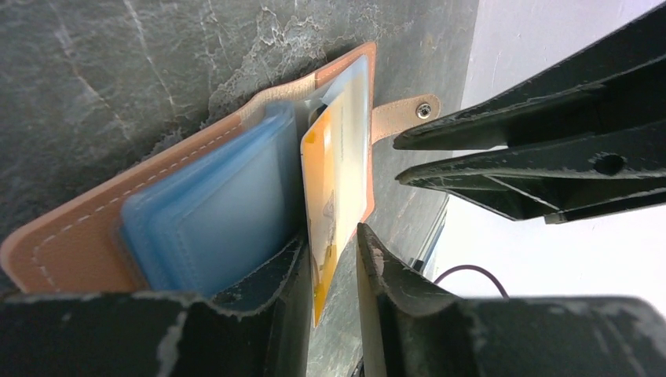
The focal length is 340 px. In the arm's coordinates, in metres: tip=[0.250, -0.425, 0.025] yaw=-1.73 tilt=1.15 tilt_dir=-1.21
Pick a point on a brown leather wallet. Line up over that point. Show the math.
Brown leather wallet: at (63, 255)
Going straight down, the gripper lands at: (328, 230)
Offset right in the image ≈ -0.090 m
Offset up in the image ≈ 0.039 m, ignoring height (the point only appears below the landing spot because of the viewpoint)
Image right, in the arm's axes = (cos(yaw), sin(yaw)) = (cos(-1.73), sin(-1.73)) = (-0.159, -0.987)
Image up, in the arm's axes = (-sin(yaw), cos(yaw)) = (0.987, -0.159)
Move = offset right × image right + offset up × image up = -0.090 × (-0.159, -0.987) + 0.039 × (0.987, -0.159) = (0.053, 0.083) m
New position = tip + move = (0.250, -0.425) + (0.053, 0.083) = (0.303, -0.342) m
Distance to move = √(0.053² + 0.083²) = 0.098 m
Already lined up (within 0.02 m)? 0.098 ≥ 0.02, so no
